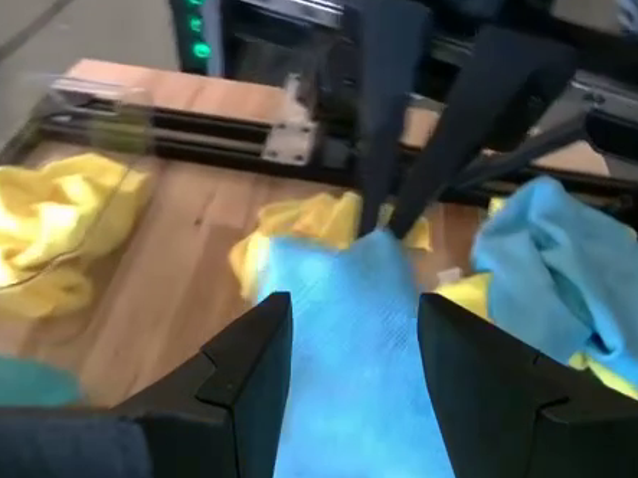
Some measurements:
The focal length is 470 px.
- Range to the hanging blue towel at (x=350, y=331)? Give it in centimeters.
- 12.3 centimeters.
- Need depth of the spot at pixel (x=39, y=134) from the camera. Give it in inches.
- 22.3 inches.
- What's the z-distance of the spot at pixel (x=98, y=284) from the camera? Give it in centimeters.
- 44.6 centimeters.
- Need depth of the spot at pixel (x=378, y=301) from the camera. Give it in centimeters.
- 12.5 centimeters.
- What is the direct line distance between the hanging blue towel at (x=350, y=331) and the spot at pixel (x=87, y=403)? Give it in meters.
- 0.336 meters.
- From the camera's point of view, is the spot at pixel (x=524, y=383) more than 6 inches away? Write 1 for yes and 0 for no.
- 0
